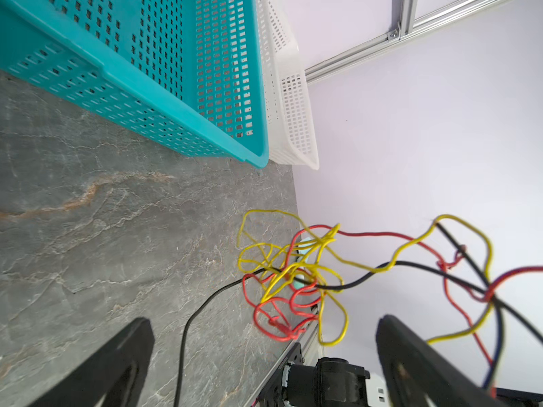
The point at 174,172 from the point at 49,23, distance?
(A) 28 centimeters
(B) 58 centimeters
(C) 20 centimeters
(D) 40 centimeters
C
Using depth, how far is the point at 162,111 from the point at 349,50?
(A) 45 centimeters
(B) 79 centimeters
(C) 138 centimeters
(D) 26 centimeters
B
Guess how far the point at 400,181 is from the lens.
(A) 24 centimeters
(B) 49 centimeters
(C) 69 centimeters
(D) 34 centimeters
C
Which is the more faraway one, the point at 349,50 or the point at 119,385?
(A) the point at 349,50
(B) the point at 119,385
A
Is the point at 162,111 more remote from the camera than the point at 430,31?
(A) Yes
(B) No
B
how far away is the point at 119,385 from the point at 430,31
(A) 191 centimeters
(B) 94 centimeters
B
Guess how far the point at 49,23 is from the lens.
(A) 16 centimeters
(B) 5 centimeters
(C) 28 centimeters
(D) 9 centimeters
D
